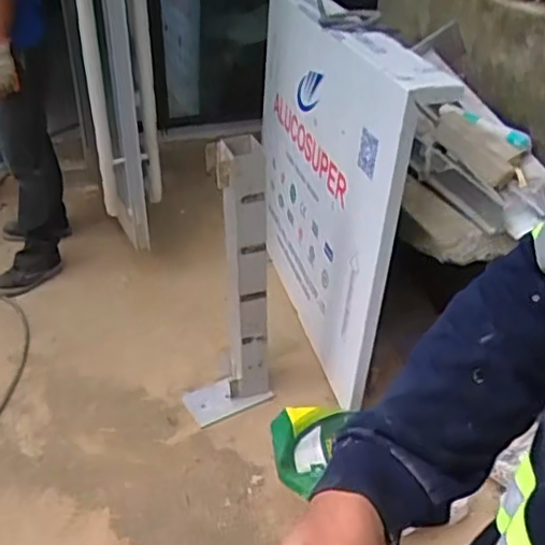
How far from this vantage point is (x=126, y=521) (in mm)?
1624

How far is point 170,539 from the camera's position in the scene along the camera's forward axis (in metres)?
1.541

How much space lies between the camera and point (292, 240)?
220.8 centimetres

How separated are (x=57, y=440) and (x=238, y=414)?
1.655ft

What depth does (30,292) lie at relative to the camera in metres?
2.297

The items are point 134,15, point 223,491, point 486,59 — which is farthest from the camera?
point 134,15

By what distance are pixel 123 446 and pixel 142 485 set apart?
0.151 meters

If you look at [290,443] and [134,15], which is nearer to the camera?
[290,443]

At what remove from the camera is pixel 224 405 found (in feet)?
6.358

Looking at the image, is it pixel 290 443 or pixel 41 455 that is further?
pixel 41 455

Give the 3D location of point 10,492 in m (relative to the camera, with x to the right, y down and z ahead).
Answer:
(-0.654, 0.550, 1.646)

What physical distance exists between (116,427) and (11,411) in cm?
32.1

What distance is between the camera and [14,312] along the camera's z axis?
2.226 m

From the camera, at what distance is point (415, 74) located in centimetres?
145.0

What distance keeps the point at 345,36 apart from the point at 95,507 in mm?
1320

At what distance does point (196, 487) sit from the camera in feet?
5.543

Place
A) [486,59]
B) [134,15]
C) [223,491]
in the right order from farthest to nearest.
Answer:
[134,15] → [486,59] → [223,491]

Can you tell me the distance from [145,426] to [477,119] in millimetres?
1203

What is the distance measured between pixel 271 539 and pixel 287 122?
1.228 metres

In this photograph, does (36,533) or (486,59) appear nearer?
(36,533)

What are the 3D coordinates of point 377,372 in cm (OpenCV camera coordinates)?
(30.3, 28.9, 196.7)

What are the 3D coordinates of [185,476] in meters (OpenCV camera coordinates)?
(-0.224, 0.525, 1.717)

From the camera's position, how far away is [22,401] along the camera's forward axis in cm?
193.9
